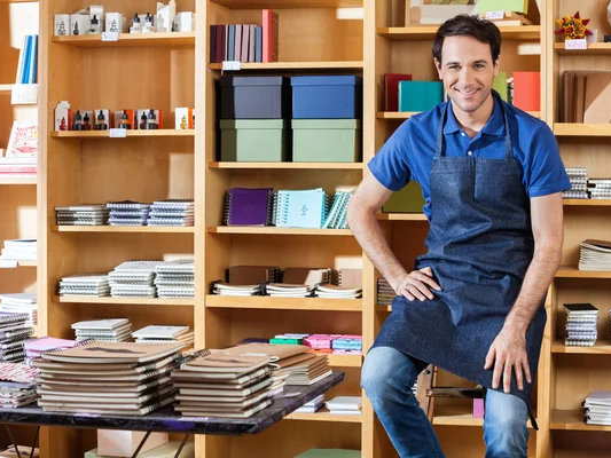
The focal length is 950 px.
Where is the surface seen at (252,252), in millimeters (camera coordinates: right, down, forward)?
(-270, 120, 4882)

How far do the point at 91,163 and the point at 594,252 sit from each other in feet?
8.45

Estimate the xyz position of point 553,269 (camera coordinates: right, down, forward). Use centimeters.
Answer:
(72, 12, 277)

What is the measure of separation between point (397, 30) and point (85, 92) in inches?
67.5

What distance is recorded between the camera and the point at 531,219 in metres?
2.84

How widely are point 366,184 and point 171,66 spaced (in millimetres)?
2127

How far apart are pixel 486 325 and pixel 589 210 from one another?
6.72ft

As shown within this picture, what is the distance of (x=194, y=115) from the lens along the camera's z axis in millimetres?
4538

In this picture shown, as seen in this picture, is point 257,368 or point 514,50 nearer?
point 257,368

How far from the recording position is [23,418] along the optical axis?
7.19ft

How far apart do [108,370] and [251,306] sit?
7.49ft

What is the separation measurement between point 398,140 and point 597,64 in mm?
1930

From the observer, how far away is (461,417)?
4.36 metres

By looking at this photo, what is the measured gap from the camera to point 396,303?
287 cm

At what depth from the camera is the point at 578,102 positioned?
14.1ft

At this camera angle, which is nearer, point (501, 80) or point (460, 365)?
point (460, 365)

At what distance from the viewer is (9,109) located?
5132 millimetres

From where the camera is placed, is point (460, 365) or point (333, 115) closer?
point (460, 365)

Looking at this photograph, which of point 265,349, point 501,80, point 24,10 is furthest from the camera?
point 24,10

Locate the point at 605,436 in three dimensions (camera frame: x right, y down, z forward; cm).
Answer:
(144, 100, 457)

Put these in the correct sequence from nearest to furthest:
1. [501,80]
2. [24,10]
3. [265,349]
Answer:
[265,349] → [501,80] → [24,10]

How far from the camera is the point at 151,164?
4963mm

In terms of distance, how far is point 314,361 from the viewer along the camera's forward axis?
2.57 meters
